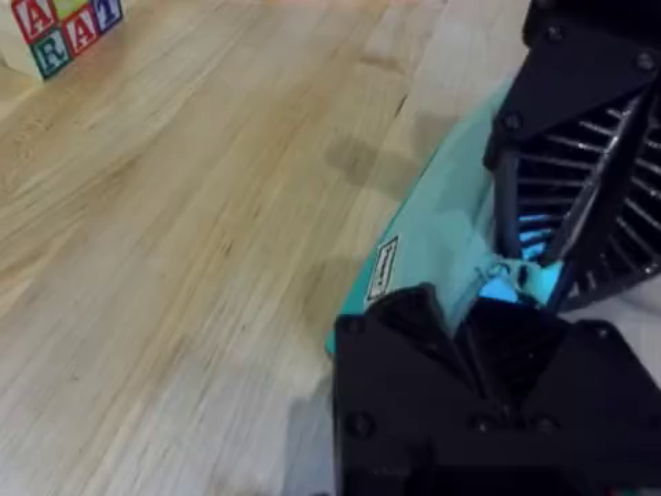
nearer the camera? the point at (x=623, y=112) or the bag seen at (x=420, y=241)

the point at (x=623, y=112)

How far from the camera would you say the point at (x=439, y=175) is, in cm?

~21.6cm

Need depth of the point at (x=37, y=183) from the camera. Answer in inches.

~11.7in

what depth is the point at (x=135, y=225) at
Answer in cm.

~29.0cm

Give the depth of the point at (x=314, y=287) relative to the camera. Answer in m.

~0.281m

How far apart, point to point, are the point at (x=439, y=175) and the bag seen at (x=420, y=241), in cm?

~3.1cm

